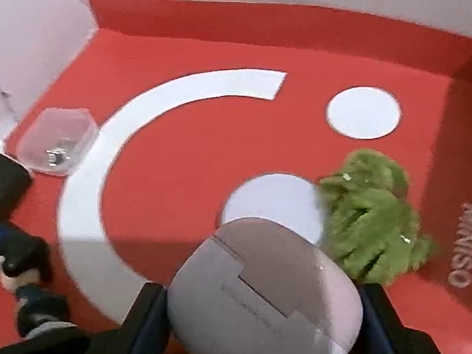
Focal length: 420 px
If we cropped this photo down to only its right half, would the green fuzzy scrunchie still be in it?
Yes

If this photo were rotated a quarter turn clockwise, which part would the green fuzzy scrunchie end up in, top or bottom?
Bottom

